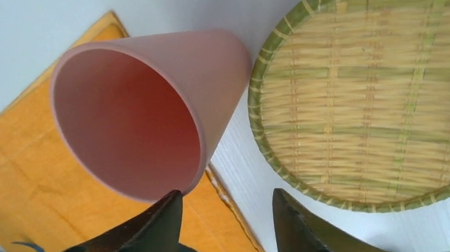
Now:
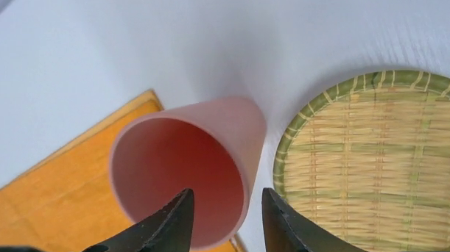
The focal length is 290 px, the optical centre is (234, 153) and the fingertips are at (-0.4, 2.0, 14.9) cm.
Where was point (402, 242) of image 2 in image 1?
[391, 181]
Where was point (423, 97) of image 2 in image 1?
[428, 1]
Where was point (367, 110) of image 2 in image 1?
[358, 23]
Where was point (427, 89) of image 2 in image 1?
out of view
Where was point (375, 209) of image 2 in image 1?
[364, 145]
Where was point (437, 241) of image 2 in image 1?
[431, 180]
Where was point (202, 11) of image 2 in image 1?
out of view
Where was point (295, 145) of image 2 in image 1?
[272, 70]
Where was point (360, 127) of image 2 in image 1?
[349, 46]
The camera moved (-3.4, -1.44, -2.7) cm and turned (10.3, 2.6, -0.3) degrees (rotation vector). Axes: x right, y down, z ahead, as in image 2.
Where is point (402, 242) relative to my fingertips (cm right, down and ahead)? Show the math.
In image 1: (391, 181)
Lens distortion: small
Without the rotation = (391, 181) rotated by (-10.3, -2.6, 0.3) degrees = (379, 235)
Parallax in x = 379 − 402 = -23 px
Pixels from centre = 379 − 234 = 145 px
Depth = (focal length × move right − pixels from centre × move ahead) ÷ parallax = (290 × (-3.4) − 145 × (-2.7)) ÷ (-23) = (-986 − (-391.5)) ÷ (-23) = -594.5 ÷ (-23) = 25.8 cm
Right of the camera ≈ 15.2 cm
Down from the camera ≈ 8.0 cm
Offset = (right, down, depth) − fingertips = (15.2, 8.0, 25.8) − (-0.4, 2.0, 14.9) = (15.6, 6.0, 10.9) cm
Between the fingers? no
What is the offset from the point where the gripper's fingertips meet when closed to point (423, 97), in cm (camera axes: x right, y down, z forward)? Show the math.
In image 1: (428, 1)
Lens distortion: small
Without the rotation = (428, 1) rotated by (-10.3, -2.6, 0.3) degrees = (397, 66)
Parallax in y = 66 − 97 = -31 px
Pixels from centre = 66 − 153 = -87 px
Depth = (focal length × move down − pixels from centre × move ahead) ÷ parallax = (290 × (-1.44) − (-87) × (-2.7)) ÷ (-31) = (-417.6 − 234.9) ÷ (-31) = -652.5 ÷ (-31) = 21.0 cm
Right of the camera ≈ 13.9 cm
Down from the camera ≈ -4.2 cm
Offset = (right, down, depth) − fingertips = (13.9, -4.2, 21.0) − (-0.4, 2.0, 14.9) = (14.3, -6.2, 6.1) cm
Between the fingers? no
